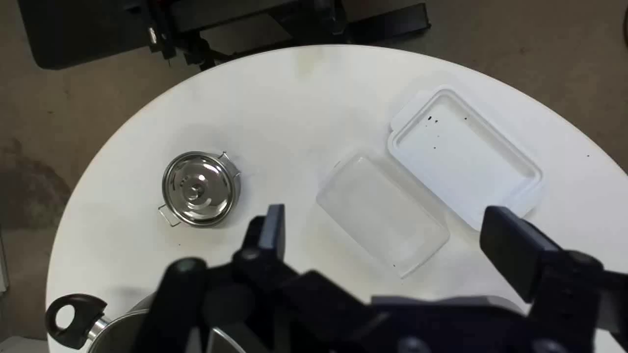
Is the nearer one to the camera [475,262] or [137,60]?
[475,262]

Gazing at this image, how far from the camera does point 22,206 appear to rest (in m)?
1.574

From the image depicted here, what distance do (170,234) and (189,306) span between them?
0.470 meters

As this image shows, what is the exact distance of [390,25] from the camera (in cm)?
110.1

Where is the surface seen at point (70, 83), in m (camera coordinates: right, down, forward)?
(-0.975, -0.378, 1.436)

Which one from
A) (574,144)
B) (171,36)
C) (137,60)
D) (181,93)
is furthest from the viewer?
(137,60)

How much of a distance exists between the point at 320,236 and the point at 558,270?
14.82 inches

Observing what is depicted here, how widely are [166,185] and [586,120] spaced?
121.5cm

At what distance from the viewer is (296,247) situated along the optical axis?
485 millimetres

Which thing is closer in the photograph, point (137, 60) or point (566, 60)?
point (566, 60)

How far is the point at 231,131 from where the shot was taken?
0.475 m

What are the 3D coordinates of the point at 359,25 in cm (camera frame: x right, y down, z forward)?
(13.9, -47.6, 112.1)

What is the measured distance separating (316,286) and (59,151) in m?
1.766

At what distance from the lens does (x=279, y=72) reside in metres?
0.449

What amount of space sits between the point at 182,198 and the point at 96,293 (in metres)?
0.264

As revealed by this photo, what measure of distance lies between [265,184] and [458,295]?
0.933ft

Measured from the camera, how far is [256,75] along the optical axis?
1.493 ft

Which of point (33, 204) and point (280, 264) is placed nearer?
point (280, 264)

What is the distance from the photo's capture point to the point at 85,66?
4.640 feet

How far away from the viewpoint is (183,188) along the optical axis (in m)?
0.444

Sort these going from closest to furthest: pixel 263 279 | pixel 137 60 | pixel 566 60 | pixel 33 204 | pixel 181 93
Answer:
1. pixel 263 279
2. pixel 181 93
3. pixel 566 60
4. pixel 137 60
5. pixel 33 204

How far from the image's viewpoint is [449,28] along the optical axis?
1.130 metres

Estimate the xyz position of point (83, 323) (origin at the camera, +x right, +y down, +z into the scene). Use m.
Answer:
(-0.283, 0.179, 0.441)
